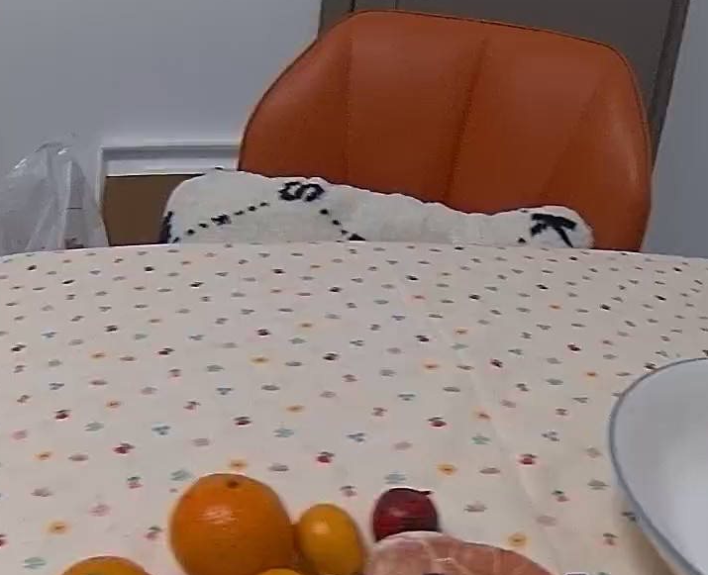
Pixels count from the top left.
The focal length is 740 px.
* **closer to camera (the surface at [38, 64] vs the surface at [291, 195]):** the surface at [291, 195]
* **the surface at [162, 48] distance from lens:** 1.620 metres
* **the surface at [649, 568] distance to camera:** 0.248 metres
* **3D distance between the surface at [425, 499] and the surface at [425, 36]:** 0.738 metres
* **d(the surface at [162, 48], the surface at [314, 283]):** 1.342 metres
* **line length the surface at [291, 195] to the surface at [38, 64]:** 1.132 metres
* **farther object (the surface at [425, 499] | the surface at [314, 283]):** the surface at [314, 283]
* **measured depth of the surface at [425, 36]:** 0.881 metres
